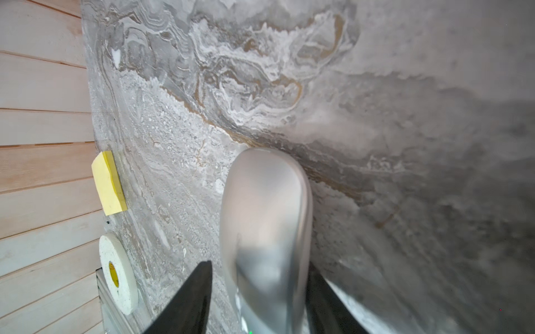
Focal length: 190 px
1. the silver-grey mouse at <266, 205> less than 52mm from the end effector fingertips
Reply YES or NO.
YES
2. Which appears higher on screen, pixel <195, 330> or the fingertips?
the fingertips
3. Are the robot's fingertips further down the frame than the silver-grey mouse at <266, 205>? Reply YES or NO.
YES
